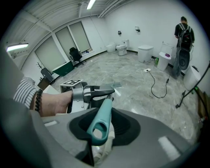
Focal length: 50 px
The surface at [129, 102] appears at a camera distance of 717 mm.
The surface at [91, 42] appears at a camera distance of 2665 mm.
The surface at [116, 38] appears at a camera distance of 2385 mm.
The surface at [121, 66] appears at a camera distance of 1467 mm.
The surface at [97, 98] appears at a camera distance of 913 mm.
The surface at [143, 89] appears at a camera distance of 781 mm.
